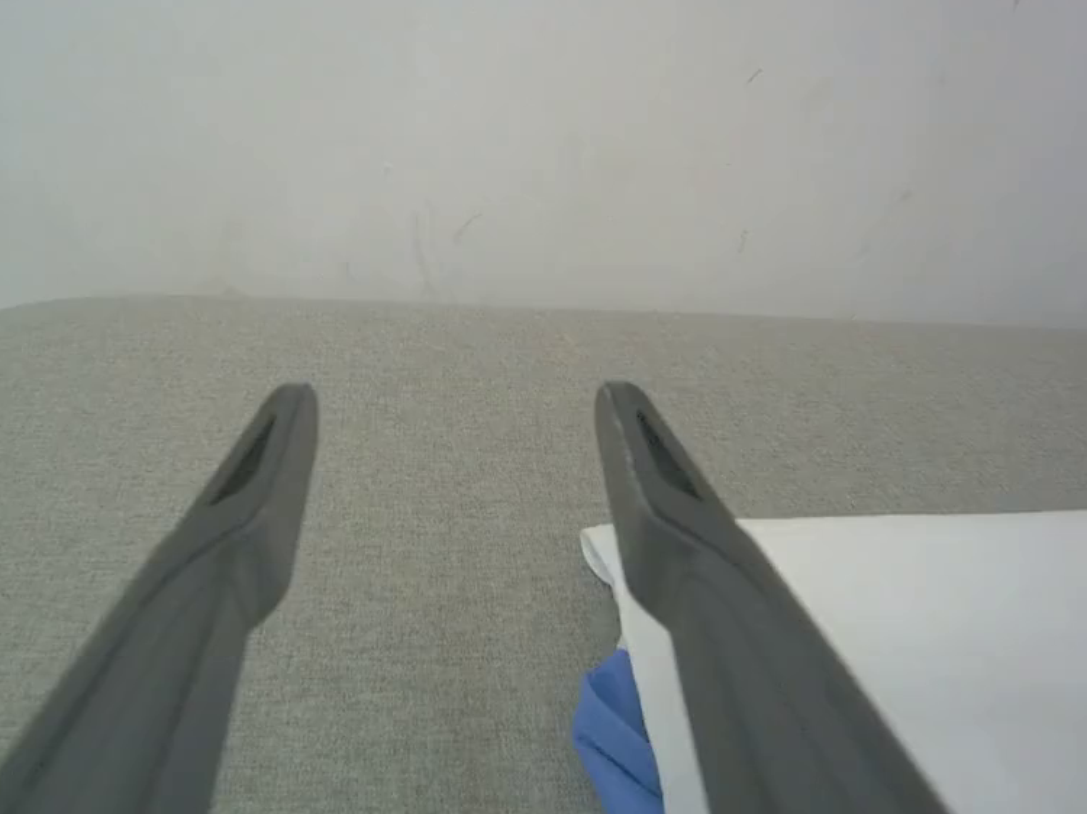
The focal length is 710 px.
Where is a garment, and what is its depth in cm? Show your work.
Pixel: (610, 727)
Edges: (581, 759), (650, 742)
Size in the image = sqrt((650 - 581)^2 + (759 - 742)^2) = 71 px
True size ≈ 1.9 cm
Depth = focal length * true size / size in the image = 710 * 1.9 / 71 = 19.0 cm
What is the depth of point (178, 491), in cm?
28.0
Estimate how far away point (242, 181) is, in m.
0.54
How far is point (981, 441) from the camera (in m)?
0.31
